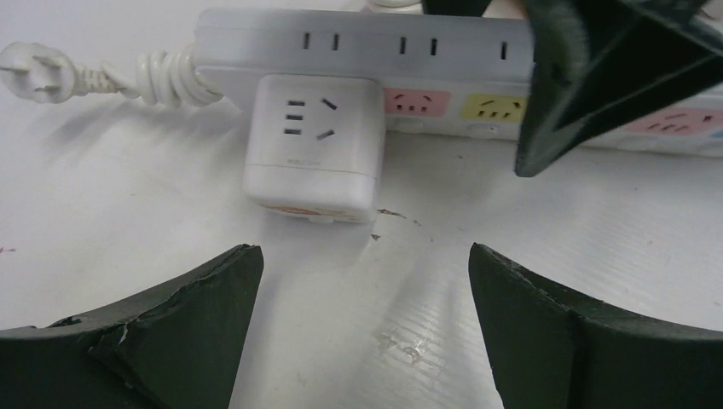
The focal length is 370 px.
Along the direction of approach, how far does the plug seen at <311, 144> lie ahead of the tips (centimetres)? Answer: Approximately 3.9 cm.
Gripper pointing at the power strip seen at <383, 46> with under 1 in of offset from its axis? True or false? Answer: false
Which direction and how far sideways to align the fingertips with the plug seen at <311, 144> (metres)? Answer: It's 0.022 m to the left.
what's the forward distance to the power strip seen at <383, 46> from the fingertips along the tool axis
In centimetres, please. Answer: 6.8 cm or so.
